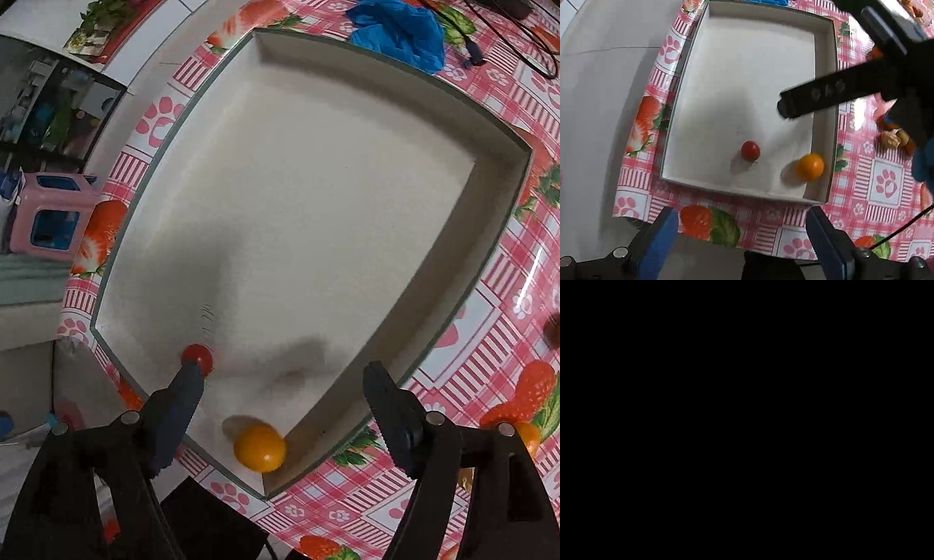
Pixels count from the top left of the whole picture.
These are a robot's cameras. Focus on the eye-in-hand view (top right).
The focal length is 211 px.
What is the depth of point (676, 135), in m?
0.271
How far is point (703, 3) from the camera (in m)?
0.298
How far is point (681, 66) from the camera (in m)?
0.284
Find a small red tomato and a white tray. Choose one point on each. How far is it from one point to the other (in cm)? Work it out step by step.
Small red tomato: pixel (750, 150), depth ≈ 25.4 cm
White tray: pixel (833, 59), depth ≈ 26.5 cm
Difference across the image ≈ 18.5 cm
Depth difference = 26.5 - 25.4 = 1.1 cm
Total distance = √(difference across the image² + depth difference²) = √(18.5² + 1.1²) = 18.5 cm
